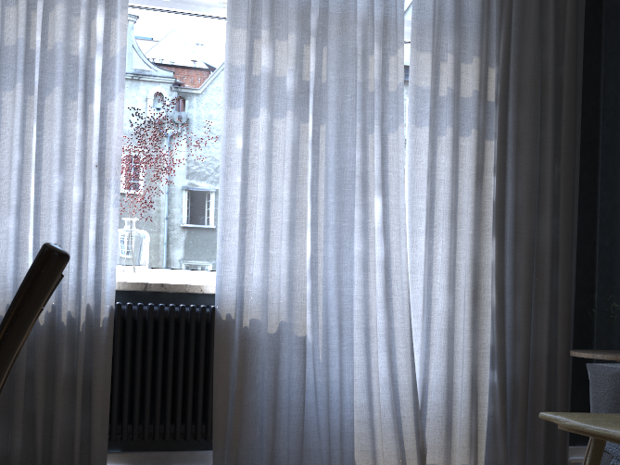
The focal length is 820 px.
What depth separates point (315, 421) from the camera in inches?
144

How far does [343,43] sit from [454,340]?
1.47 meters

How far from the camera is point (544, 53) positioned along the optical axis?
13.7 feet

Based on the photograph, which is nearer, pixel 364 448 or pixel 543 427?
pixel 364 448

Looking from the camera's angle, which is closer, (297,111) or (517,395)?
(297,111)

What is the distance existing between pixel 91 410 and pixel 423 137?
1957 mm

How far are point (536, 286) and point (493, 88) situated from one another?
980 mm

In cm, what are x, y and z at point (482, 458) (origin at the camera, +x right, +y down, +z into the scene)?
(82, 107, 388)

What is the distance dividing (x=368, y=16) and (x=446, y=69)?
45cm

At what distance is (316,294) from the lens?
3.66 m

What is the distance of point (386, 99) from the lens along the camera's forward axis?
384cm

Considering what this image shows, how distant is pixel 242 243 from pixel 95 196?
25.8 inches

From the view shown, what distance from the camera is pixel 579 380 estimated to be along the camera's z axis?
4.33 metres

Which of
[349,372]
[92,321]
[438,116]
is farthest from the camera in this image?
[438,116]

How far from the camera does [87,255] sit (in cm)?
337

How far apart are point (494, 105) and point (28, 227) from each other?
87.9 inches

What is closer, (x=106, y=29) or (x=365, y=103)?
(x=106, y=29)

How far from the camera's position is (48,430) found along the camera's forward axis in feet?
10.9

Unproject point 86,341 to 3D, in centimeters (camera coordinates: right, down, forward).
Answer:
(-94, 46, 340)

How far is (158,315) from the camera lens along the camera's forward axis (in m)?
3.54

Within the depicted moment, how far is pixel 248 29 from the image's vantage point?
145 inches

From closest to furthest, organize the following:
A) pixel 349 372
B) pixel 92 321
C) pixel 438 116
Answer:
pixel 92 321 → pixel 349 372 → pixel 438 116

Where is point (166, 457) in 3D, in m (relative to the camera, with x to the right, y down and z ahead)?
(-0.64, 1.01, 3.61)
